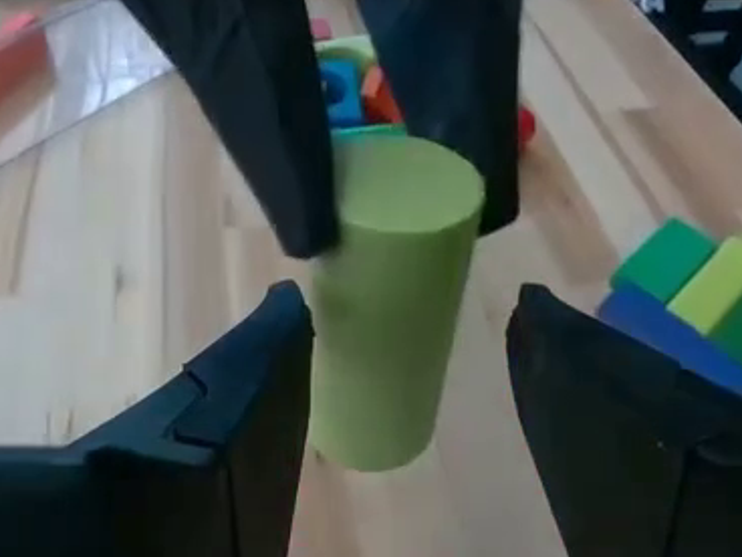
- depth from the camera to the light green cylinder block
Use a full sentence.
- The light green cylinder block lies at roughly 10 centimeters from the camera.
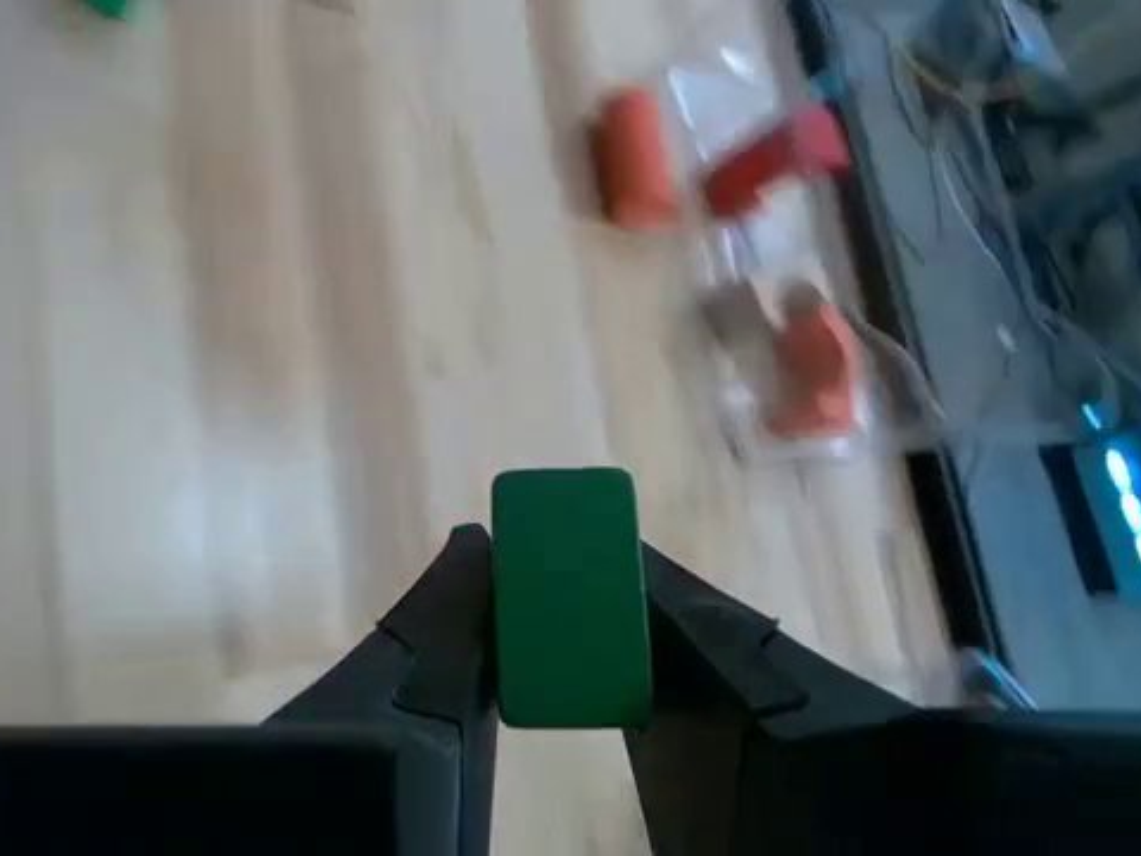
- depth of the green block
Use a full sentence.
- The green block lies at roughly 8 centimeters from the camera.
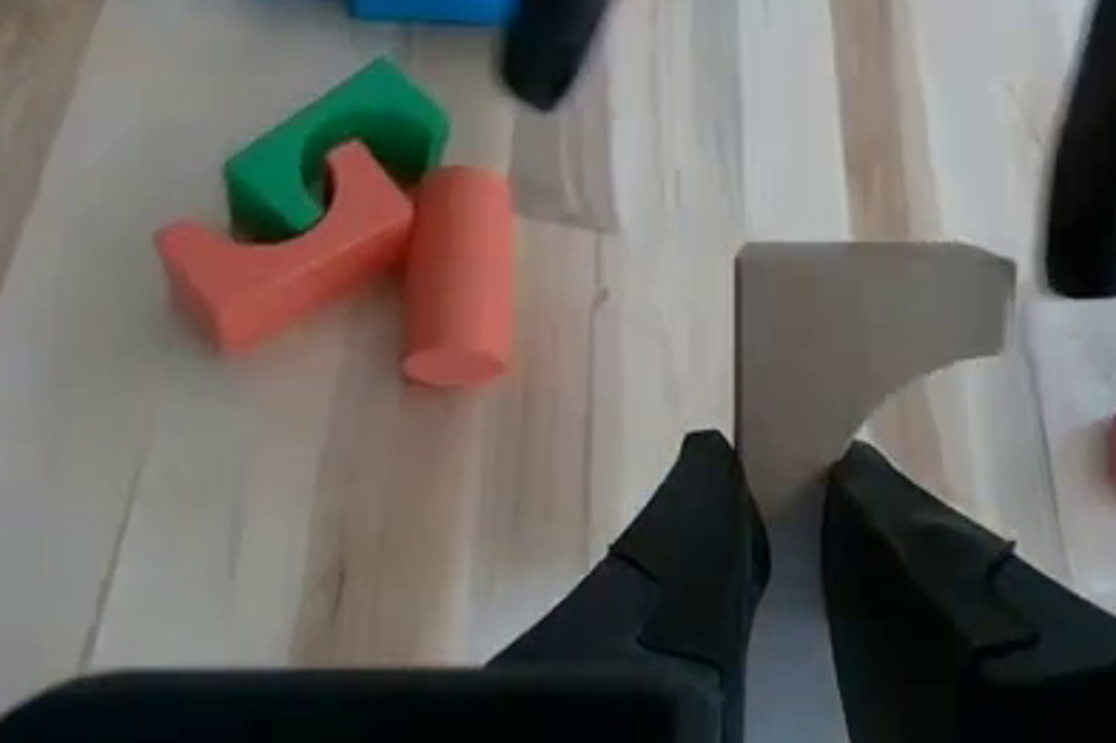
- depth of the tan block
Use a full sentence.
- The tan block lies at roughly 10 centimeters from the camera.
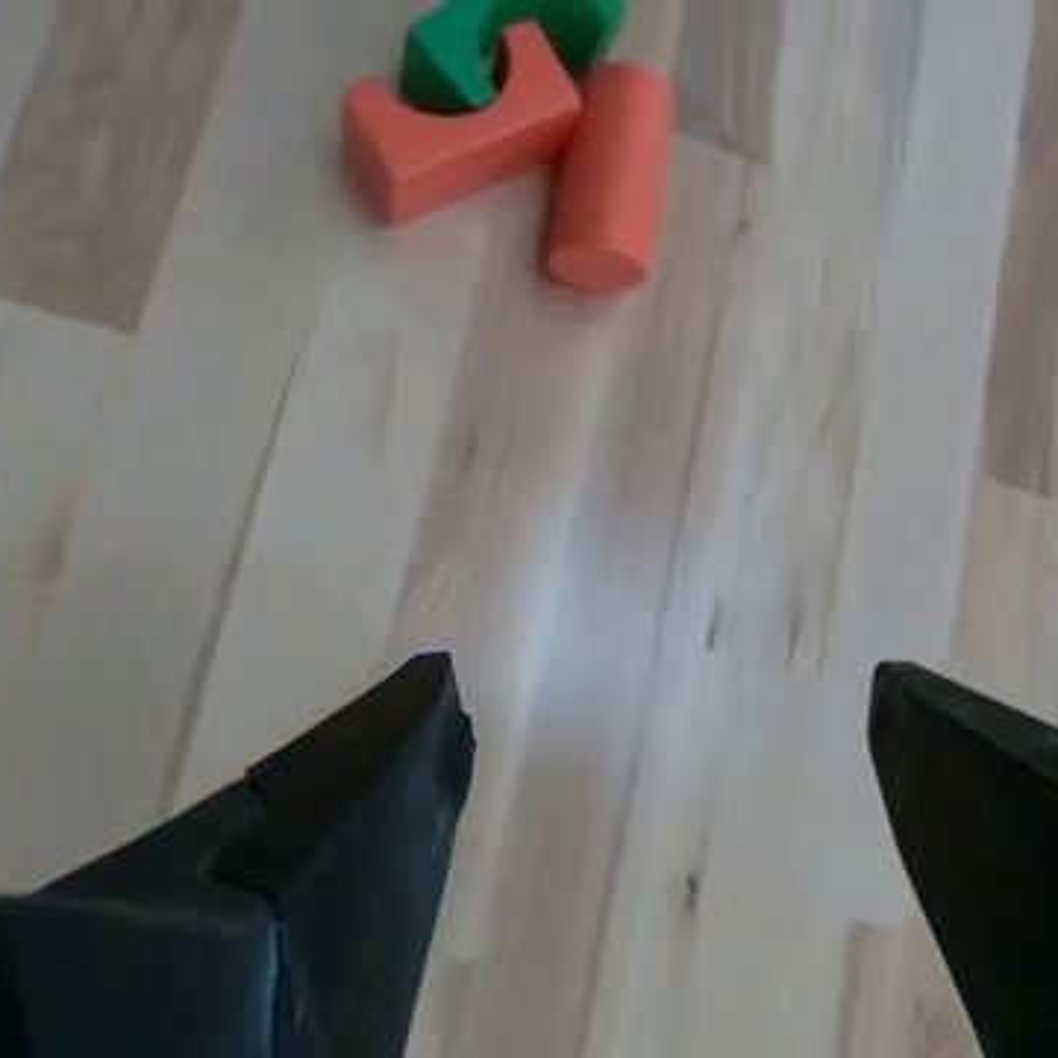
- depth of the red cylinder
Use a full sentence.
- The red cylinder lies at roughly 27 centimeters from the camera.
